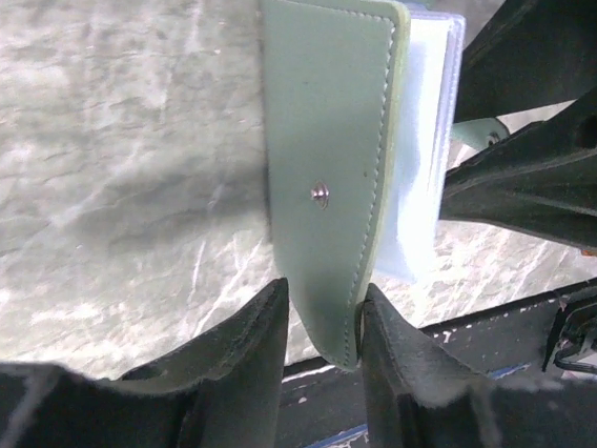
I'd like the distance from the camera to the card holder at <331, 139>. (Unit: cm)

13.7 centimeters

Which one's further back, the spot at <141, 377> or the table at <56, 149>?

the table at <56, 149>

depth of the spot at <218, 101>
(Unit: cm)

17.0 centimeters

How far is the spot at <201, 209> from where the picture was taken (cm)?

18.4 centimeters

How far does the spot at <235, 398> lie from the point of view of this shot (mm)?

75 millimeters

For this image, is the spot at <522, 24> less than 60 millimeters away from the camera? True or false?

false

